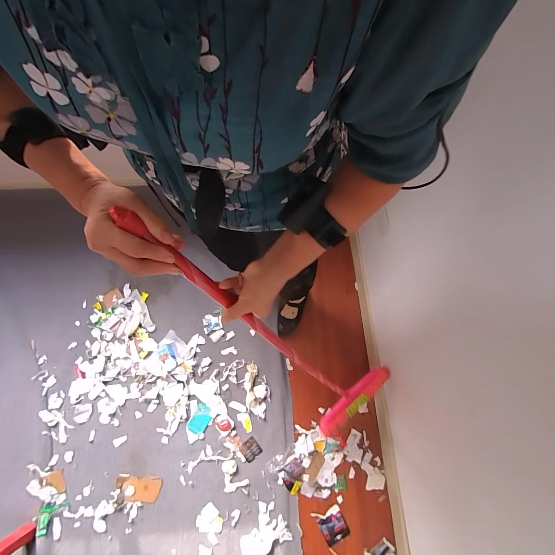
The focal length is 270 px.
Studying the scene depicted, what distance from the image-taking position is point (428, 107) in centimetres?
21.8

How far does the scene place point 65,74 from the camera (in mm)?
187

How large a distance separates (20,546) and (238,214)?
1.52m

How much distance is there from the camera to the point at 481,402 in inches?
26.61

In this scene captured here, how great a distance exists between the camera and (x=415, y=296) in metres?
0.92

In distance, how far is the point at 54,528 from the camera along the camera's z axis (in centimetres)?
103.3

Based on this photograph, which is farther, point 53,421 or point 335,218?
point 53,421

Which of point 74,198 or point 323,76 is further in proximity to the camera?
point 74,198

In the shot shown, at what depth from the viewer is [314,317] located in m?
1.32

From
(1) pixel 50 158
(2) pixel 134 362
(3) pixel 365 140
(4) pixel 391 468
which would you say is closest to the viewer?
(3) pixel 365 140

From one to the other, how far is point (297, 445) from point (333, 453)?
0.509ft

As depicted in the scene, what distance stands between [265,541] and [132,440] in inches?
26.21

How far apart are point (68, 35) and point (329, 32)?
0.16m

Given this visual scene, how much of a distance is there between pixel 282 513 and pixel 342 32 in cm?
140.7

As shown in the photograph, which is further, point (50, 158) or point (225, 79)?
point (50, 158)

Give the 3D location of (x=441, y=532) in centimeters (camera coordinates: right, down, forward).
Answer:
(48.4, 75.4, 78.7)

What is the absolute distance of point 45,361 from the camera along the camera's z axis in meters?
1.21

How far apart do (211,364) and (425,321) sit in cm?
90.1

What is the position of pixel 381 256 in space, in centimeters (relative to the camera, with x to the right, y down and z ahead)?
(44.0, -8.9, 113.0)

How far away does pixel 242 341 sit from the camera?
1.25m

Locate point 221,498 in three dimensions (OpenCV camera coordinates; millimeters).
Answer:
(-228, 895, 1078)

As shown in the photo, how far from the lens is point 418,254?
897 millimetres

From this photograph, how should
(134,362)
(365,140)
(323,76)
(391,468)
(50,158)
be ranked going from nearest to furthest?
(323,76) → (365,140) → (50,158) → (391,468) → (134,362)
